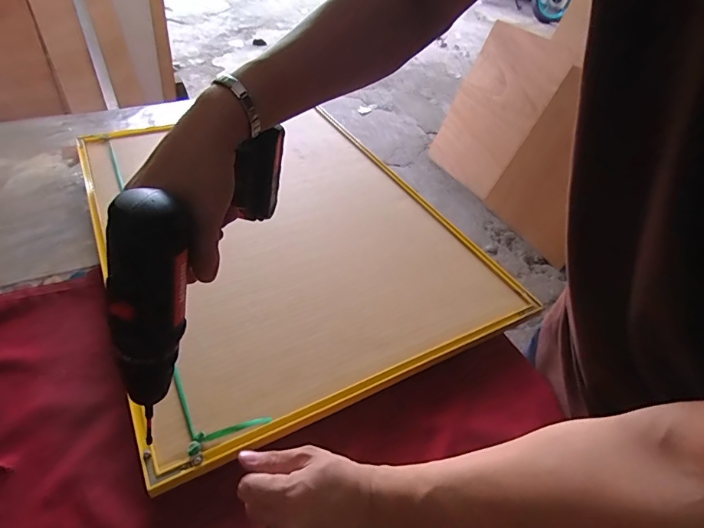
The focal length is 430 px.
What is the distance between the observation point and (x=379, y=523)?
14.39 inches

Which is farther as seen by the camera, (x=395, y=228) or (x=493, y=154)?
(x=493, y=154)

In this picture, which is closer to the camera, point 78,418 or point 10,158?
point 78,418

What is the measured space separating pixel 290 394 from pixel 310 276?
18.5 centimetres

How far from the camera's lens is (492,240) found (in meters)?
1.989

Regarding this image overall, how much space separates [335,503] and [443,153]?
7.153ft

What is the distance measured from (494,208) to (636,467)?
1850 mm

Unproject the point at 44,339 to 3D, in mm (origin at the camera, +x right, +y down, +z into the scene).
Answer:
(-360, 88, 494)

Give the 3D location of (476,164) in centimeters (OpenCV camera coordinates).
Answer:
(64.5, -52.2, 225.4)

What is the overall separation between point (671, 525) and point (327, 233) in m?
0.526

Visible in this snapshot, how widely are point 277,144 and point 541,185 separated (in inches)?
71.28

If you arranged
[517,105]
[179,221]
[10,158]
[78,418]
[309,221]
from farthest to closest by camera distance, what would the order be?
[517,105] → [10,158] → [309,221] → [78,418] → [179,221]

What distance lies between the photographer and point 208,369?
0.476m

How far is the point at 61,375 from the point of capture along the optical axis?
0.464 metres

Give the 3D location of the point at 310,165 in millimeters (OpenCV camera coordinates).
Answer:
(-79, -185, 802)

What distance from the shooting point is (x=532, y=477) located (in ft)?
0.965

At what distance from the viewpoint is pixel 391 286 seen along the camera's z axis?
0.596 meters

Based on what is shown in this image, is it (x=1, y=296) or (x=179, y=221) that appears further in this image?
(x=1, y=296)

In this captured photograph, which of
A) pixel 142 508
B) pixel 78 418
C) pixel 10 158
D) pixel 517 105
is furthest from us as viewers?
pixel 517 105

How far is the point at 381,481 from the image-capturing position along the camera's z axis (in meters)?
0.368

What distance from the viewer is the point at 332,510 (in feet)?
1.157

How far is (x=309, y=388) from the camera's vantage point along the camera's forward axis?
0.475m

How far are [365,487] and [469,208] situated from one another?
1895 millimetres
